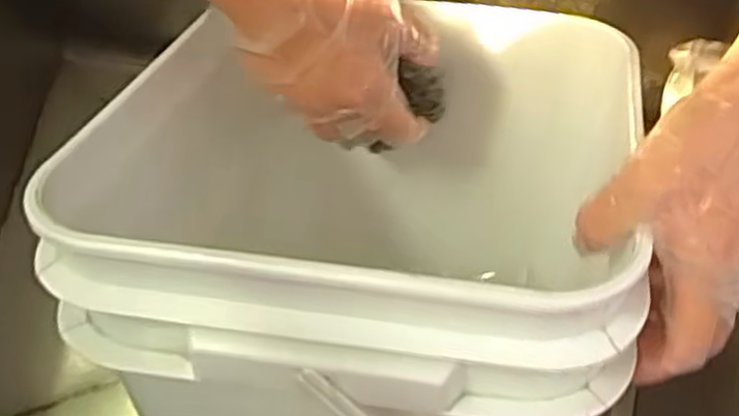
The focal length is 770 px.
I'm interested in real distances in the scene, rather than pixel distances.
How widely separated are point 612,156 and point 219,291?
0.257 m

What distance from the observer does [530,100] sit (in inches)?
18.36

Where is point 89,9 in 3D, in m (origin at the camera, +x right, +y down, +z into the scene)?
(-0.235, -0.173, 0.712)

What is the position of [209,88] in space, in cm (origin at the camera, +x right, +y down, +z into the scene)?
(-8.5, -6.7, 44.6)

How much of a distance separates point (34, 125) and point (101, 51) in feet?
0.288

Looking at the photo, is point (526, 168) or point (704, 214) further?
point (526, 168)

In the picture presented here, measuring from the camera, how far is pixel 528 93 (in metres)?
0.464

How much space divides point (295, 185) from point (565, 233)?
0.619 ft

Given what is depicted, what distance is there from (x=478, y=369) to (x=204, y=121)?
224 mm

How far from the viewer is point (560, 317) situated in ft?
0.914

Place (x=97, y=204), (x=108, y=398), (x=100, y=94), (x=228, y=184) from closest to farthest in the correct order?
(x=97, y=204)
(x=228, y=184)
(x=108, y=398)
(x=100, y=94)

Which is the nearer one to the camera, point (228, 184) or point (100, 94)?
point (228, 184)

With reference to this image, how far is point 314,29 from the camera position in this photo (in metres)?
0.369

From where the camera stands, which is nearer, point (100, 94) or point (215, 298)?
point (215, 298)

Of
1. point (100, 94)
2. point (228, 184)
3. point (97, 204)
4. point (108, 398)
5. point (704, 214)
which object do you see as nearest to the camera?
point (704, 214)

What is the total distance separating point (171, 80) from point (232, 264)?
139 mm

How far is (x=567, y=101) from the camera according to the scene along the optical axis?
451 mm

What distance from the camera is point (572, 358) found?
27.4 centimetres

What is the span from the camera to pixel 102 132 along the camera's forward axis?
355 mm

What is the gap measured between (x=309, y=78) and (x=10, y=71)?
1.211 feet

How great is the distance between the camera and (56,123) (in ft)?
2.335

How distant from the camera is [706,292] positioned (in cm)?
29.1

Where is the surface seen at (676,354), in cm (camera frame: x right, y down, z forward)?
(12.7, 6.0, 30.1)
